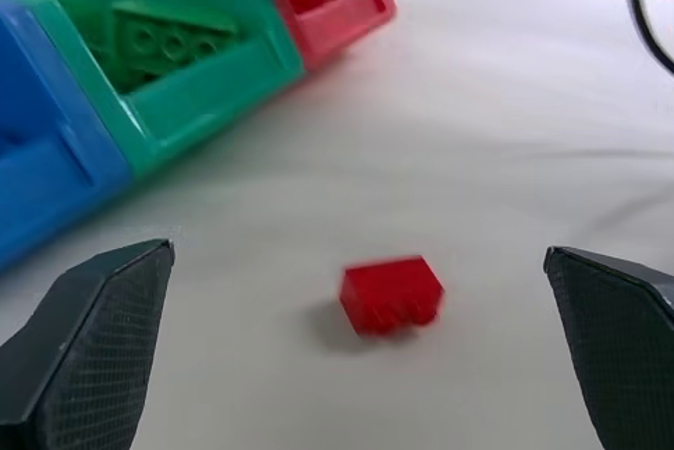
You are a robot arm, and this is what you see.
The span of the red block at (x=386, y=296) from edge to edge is 2.5 cm.
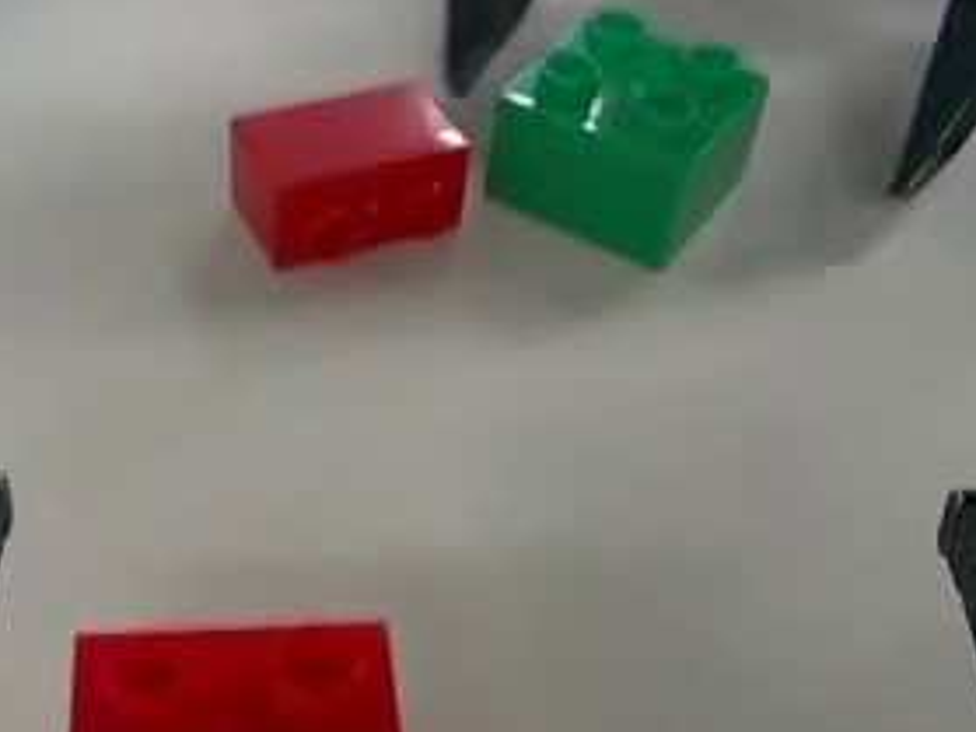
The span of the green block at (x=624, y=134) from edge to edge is 3.8 cm.
